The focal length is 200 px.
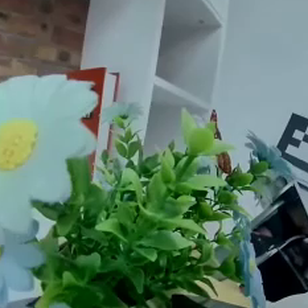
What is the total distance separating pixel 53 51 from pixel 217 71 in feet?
1.477

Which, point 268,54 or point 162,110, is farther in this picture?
point 162,110

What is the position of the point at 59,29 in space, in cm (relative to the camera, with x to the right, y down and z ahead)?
(-24.0, -35.9, 49.4)

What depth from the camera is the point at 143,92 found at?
366 mm

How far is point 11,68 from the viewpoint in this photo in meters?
0.413

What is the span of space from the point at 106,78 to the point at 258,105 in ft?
1.318

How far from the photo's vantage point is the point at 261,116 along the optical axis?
0.520 meters

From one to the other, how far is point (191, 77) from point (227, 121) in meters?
0.169

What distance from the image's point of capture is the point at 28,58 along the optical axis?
444 mm

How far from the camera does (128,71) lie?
15.24 inches

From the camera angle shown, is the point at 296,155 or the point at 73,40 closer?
the point at 296,155

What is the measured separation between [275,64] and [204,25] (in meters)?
0.220

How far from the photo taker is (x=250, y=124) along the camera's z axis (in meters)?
0.535

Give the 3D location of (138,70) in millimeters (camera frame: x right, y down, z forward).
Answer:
(-26, -156, 374)

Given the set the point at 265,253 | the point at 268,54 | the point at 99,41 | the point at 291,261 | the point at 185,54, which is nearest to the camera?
the point at 265,253

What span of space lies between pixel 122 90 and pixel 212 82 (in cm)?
29.6

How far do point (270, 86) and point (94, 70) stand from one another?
17.22 inches

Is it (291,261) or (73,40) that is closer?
(291,261)

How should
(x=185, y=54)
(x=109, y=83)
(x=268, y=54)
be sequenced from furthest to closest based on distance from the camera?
(x=185, y=54) → (x=268, y=54) → (x=109, y=83)

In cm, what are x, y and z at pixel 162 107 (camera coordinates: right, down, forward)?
(2.7, -15.2, 67.2)

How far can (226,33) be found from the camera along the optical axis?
0.571 m

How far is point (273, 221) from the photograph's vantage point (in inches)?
5.92

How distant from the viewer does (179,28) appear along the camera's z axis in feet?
1.992
